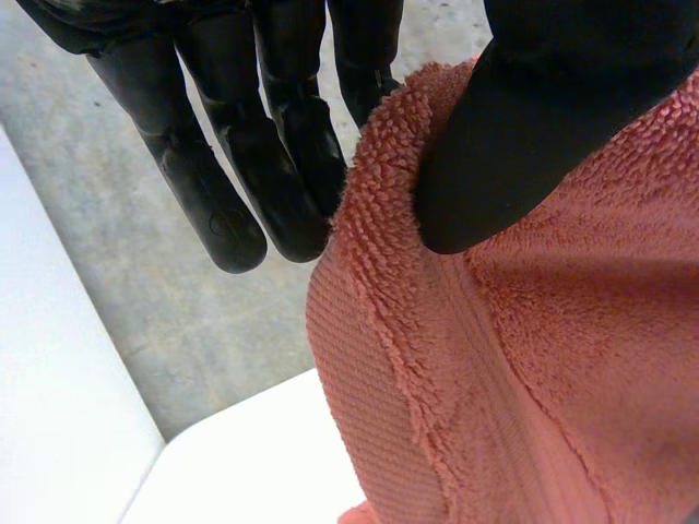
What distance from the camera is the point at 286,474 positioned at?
419 mm

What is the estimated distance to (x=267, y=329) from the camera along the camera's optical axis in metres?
0.643

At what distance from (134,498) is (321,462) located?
0.802ft

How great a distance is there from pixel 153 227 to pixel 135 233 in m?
0.025

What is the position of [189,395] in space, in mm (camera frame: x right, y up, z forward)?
(-240, -194, 635)

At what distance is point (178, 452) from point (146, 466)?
40 mm

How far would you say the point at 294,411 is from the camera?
0.545 m

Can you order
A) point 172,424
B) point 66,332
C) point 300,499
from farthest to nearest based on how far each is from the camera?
1. point 172,424
2. point 66,332
3. point 300,499

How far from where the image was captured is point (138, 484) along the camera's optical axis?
1.667 ft

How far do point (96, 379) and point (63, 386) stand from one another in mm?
63

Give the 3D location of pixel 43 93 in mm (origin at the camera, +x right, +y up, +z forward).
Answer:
(-415, 233, 573)

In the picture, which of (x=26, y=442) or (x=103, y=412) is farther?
(x=103, y=412)

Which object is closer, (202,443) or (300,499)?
(300,499)

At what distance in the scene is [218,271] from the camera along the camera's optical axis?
2.057ft

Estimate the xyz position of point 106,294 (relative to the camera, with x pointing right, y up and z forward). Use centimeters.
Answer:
(-34.8, -4.1, 60.7)

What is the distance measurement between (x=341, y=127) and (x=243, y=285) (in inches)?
10.85

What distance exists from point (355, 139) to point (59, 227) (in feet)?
1.428

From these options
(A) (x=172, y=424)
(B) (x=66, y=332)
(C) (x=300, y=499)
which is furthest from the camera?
(A) (x=172, y=424)

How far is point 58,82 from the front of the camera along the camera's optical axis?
0.575 metres

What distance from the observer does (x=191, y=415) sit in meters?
0.636

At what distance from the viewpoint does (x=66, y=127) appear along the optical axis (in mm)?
581

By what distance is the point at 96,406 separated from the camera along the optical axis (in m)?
0.503

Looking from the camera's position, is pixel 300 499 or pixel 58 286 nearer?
pixel 300 499
